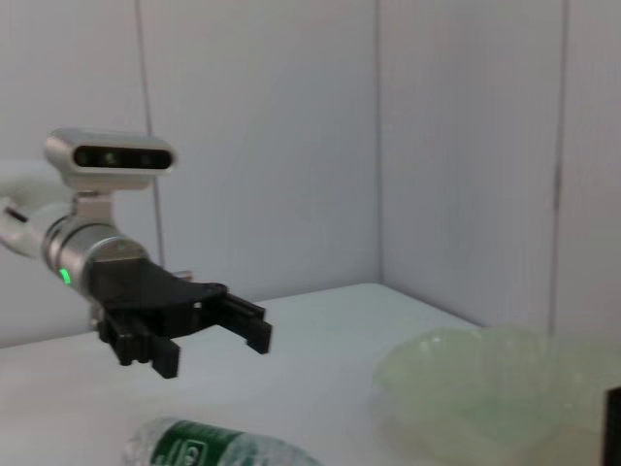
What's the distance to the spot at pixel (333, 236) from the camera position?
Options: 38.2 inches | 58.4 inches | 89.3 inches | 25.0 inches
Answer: 38.2 inches
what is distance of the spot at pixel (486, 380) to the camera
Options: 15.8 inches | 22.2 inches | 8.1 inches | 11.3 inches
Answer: 22.2 inches
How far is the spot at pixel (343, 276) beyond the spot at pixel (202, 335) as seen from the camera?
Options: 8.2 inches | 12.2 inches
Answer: 8.2 inches
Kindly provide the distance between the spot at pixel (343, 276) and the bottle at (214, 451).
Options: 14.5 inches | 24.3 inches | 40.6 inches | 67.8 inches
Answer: 24.3 inches
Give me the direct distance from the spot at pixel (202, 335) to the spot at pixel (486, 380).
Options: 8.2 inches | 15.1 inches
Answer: 15.1 inches
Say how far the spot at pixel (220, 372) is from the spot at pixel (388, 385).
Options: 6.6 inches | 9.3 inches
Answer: 9.3 inches
